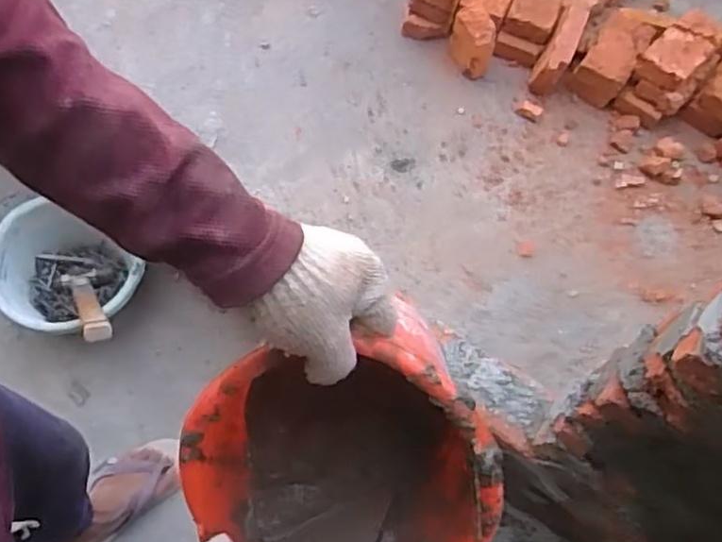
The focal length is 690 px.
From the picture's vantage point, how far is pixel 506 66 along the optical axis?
1.628 metres

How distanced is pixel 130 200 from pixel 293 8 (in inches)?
57.28

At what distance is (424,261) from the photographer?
1459mm

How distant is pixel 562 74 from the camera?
5.183 ft

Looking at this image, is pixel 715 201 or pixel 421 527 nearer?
pixel 421 527

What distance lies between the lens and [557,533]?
1.182 metres

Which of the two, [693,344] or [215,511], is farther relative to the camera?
[693,344]

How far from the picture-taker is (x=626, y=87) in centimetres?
156.0

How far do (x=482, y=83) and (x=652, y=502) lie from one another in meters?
1.033

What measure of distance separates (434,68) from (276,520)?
128.2cm

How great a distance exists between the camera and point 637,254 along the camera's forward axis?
1.472 m

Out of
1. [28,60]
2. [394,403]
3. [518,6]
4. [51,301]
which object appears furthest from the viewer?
[518,6]

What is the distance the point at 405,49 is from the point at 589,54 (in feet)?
1.339

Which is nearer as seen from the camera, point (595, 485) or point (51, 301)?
point (595, 485)

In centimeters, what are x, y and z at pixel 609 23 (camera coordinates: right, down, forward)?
(56.3, -56.4, 161.6)

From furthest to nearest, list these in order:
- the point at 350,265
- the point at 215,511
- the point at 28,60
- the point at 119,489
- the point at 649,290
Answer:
the point at 649,290 > the point at 119,489 > the point at 215,511 > the point at 350,265 > the point at 28,60

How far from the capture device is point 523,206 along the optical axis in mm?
1512

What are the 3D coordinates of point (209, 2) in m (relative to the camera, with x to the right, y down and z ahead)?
(-0.370, -0.651, 1.669)

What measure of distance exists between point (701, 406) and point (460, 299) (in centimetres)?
78.1

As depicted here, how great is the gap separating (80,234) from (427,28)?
915 mm

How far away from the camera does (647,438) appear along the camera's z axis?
30.58 inches

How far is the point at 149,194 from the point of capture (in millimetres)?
337

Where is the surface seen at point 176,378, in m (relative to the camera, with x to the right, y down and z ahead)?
(-0.351, 0.203, 1.289)
